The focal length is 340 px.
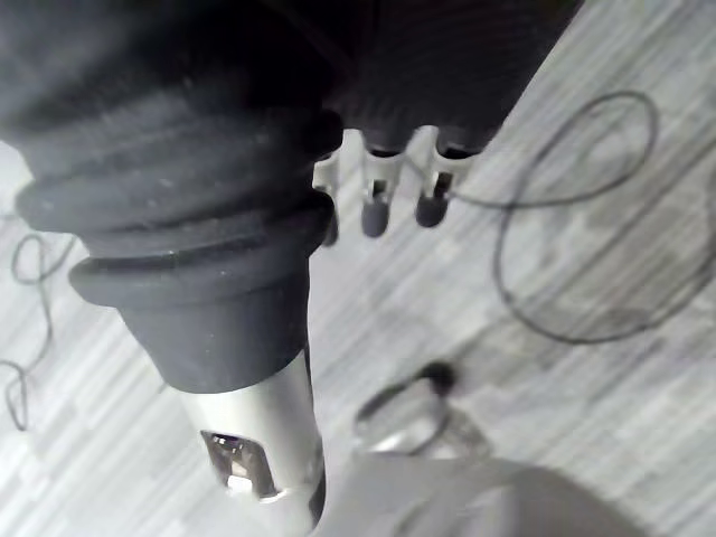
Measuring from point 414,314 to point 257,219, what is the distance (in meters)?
0.52

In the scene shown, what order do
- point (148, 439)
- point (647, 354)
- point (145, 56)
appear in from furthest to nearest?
point (148, 439) → point (647, 354) → point (145, 56)

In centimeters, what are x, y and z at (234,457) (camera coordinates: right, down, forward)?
(-2.8, 4.2, 8.2)

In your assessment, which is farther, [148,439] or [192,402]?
[148,439]

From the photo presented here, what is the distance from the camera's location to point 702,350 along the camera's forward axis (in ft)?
1.55

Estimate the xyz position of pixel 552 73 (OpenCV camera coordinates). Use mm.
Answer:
(322, -341, 542)

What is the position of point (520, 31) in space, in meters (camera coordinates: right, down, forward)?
(0.040, -0.059, 0.079)

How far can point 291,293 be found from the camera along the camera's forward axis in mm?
68

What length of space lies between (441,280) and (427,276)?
0.073 ft

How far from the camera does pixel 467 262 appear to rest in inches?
21.65

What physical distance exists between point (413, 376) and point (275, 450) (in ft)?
1.61

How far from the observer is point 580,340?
20.02 inches

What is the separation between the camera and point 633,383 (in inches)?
19.24

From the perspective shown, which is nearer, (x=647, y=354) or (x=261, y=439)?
(x=261, y=439)

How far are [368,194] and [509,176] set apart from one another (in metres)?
0.46

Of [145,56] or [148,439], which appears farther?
[148,439]

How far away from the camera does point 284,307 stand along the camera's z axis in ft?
0.22

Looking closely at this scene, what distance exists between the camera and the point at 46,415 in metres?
0.69

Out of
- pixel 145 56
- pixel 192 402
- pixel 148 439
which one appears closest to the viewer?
pixel 145 56

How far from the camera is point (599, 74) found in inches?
20.63

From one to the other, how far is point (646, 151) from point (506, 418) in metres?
0.45

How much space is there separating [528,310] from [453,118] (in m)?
0.50

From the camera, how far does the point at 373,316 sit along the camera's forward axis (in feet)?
1.88
